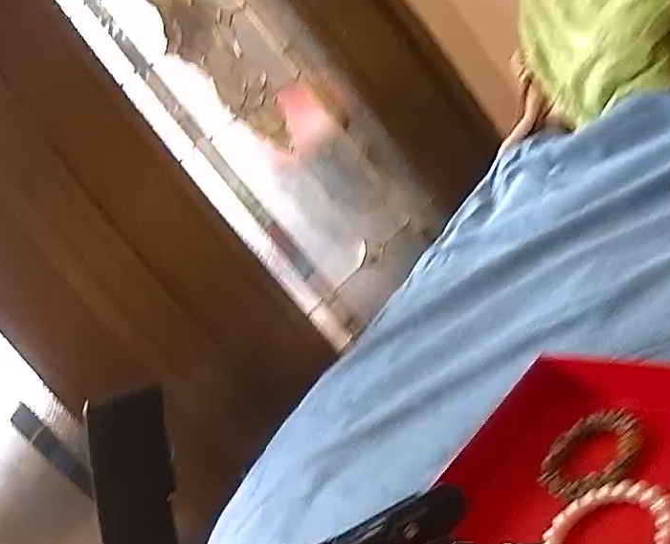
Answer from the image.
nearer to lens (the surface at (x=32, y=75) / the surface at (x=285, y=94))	surface at (x=32, y=75)
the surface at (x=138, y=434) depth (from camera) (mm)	175
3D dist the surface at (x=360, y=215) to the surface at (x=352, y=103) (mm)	230
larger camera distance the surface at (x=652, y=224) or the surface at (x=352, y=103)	surface at (x=352, y=103)
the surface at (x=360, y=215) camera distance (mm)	1144
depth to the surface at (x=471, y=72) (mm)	1235
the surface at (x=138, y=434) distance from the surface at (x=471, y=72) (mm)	1219
